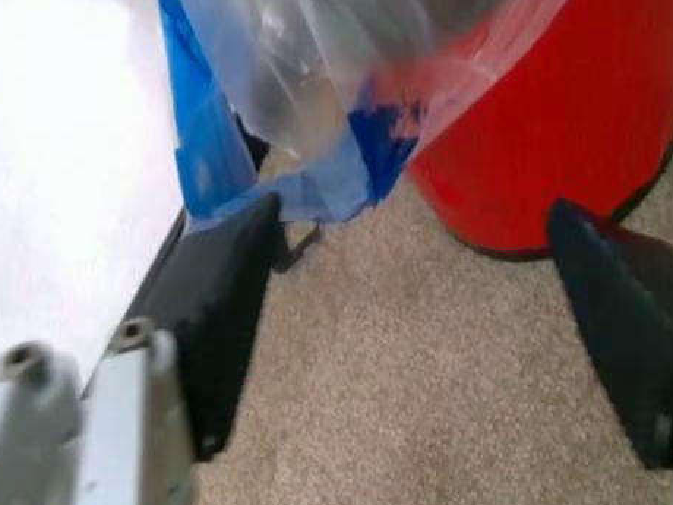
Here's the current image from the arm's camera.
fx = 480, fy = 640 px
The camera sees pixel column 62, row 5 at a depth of 37.9 cm.
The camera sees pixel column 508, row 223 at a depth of 27.8 cm.
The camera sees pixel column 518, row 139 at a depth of 22.8 cm.
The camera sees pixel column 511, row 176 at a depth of 24.7 cm.
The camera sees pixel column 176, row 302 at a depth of 9.9 cm.
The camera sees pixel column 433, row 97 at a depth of 16.3 cm.
